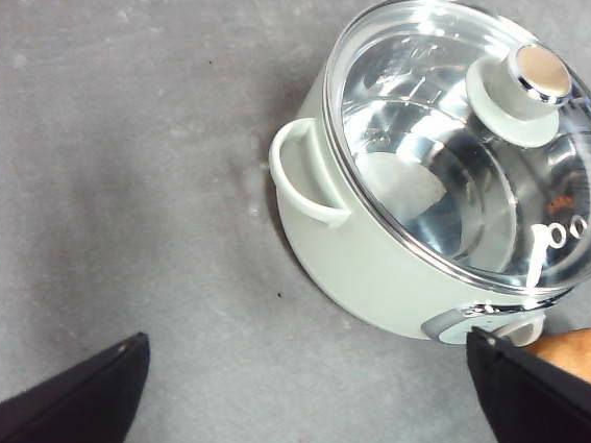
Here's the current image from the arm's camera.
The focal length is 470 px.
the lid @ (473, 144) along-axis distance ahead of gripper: 32.7 cm
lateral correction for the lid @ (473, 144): Right
